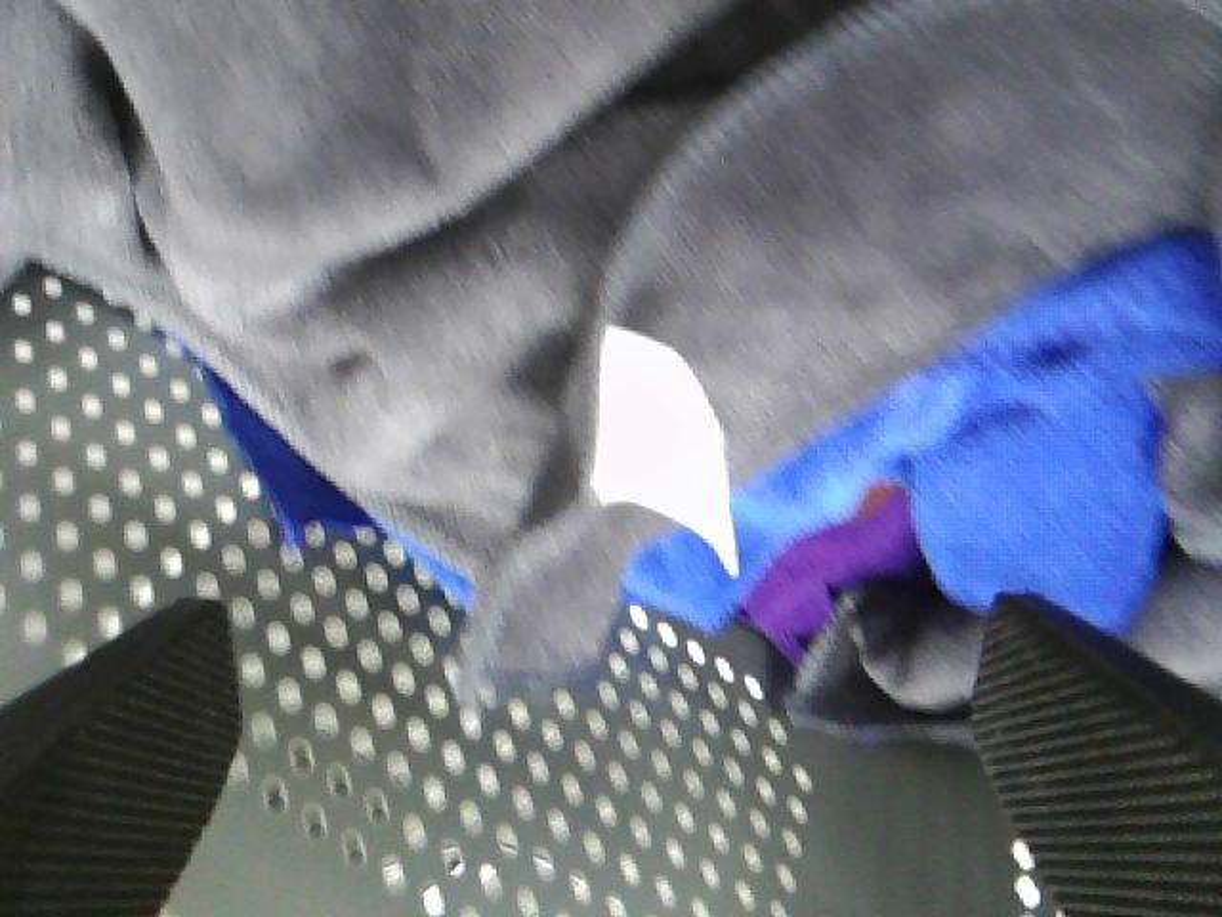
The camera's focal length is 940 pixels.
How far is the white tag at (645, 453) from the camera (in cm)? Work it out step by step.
Physical span ≈ 2.4 cm
Endpoints: (591, 459), (724, 445)
Apparent span = sqrt((724 - 591)^2 + (459 - 445)^2) = 134 px
Distance from the camera = focal length * physical span / apparent span = 940 * 2.4 / 134 = 16.8 cm
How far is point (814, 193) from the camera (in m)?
0.16
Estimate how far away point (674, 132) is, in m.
0.17
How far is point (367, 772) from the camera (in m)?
0.24
